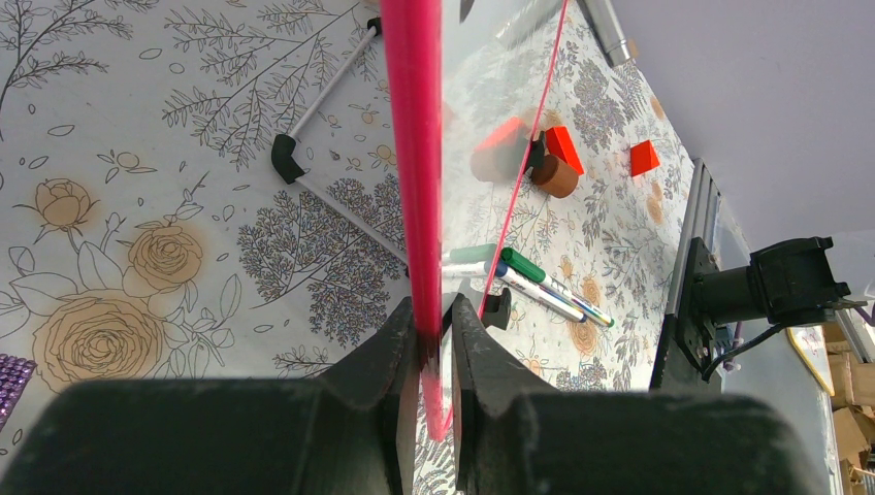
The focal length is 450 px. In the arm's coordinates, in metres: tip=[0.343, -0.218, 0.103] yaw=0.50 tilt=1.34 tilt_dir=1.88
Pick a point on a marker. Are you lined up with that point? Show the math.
Marker: pixel (515, 260)
Spot straight below the gripper: (314, 348)
Error right in the image: about 0.140 m
Error up in the image: about 0.079 m
Image right, in the arm's axes = (cos(yaw), sin(yaw)) = (cos(0.50), sin(0.50)) = (0.878, 0.479)
Image up, in the arm's axes = (-sin(yaw), cos(yaw)) = (-0.479, 0.878)
Move = error right * image right + error up * image up = 0.140 * (0.878, 0.479) + 0.079 * (-0.479, 0.878) = (0.085, 0.136) m
Goal = tip + move = (0.343, -0.218) + (0.085, 0.136) = (0.428, -0.082) m
Length of the move = sqrt(0.085^2 + 0.136^2) = 0.160 m
Lined up (within 0.02 m)? 0.160 >= 0.02, so no
